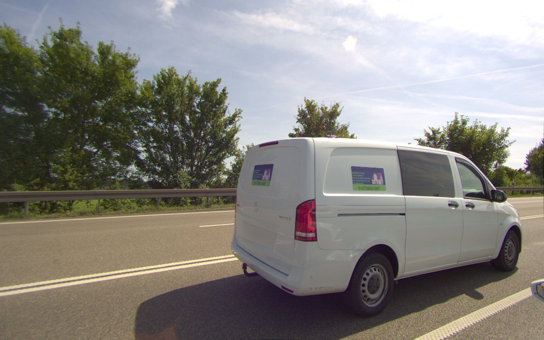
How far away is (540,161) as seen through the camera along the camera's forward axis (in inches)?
1365

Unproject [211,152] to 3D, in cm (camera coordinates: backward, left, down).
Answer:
(-224, 50, -15)

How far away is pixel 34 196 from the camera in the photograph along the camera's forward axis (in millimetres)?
9058

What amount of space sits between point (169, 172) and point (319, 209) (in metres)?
1.36

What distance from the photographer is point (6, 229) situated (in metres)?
7.01

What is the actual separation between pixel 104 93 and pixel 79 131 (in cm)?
209

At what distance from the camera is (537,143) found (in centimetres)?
3756

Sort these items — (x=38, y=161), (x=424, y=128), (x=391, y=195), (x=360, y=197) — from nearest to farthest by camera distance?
(x=360, y=197) → (x=391, y=195) → (x=38, y=161) → (x=424, y=128)

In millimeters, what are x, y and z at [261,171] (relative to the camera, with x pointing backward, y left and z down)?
(-2408, 104, -7)

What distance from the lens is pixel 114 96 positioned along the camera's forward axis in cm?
1312

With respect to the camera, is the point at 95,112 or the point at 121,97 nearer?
the point at 95,112

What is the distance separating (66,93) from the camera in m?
11.6

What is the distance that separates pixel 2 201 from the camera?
10.1 meters

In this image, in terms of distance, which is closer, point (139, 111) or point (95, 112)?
point (95, 112)

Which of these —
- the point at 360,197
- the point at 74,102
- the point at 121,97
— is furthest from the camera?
the point at 121,97

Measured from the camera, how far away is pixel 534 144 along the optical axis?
38.0 meters

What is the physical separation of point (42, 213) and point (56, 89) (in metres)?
5.84

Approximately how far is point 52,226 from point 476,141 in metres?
30.6

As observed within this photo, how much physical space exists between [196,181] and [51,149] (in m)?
13.1

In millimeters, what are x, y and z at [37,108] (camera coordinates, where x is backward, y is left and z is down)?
(-11047, 9378, -2412)

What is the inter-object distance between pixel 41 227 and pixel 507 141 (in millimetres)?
34753

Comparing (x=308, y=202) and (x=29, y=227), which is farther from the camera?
(x=29, y=227)

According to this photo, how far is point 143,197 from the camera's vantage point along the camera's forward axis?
1935 mm
